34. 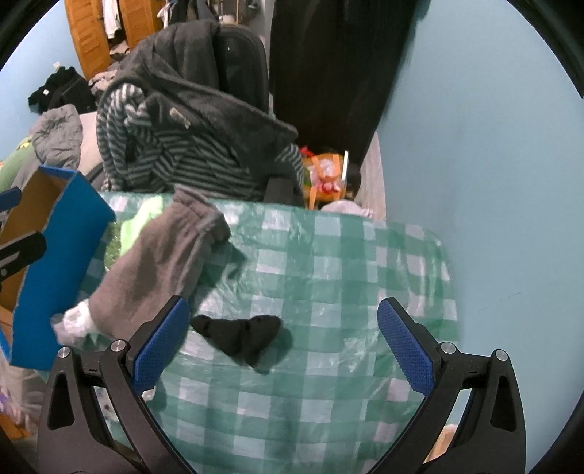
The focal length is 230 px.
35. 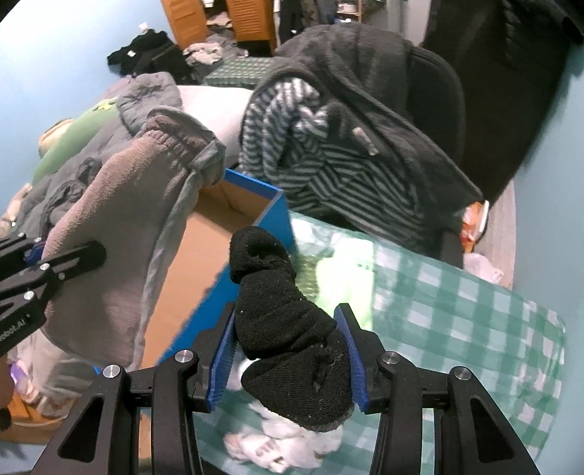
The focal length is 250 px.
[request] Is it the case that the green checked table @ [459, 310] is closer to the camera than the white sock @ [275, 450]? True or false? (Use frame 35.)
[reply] false
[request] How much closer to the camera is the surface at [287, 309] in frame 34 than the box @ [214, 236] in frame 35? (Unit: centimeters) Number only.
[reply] 14.2
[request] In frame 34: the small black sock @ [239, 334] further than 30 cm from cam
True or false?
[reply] false
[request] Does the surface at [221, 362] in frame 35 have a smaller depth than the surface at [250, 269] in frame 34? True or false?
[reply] true
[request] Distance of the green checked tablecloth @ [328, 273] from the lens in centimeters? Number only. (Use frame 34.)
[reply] 27.2
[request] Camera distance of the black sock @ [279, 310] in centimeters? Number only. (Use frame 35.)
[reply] 9.5
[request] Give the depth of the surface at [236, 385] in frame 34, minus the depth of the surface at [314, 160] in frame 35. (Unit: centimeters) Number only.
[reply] -34.2
